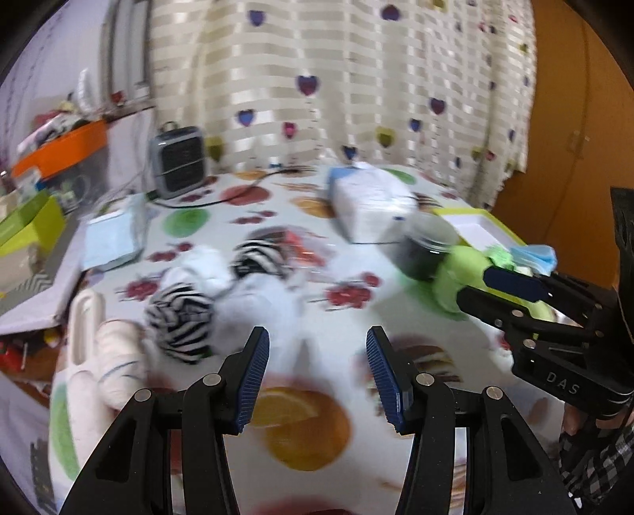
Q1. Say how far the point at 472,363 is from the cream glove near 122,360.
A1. Approximately 0.308 m

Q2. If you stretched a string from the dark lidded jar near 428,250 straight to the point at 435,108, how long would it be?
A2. Approximately 0.714 m

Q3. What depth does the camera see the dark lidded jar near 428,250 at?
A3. Approximately 0.247 m

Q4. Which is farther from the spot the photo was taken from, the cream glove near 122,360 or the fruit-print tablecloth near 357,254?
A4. The fruit-print tablecloth

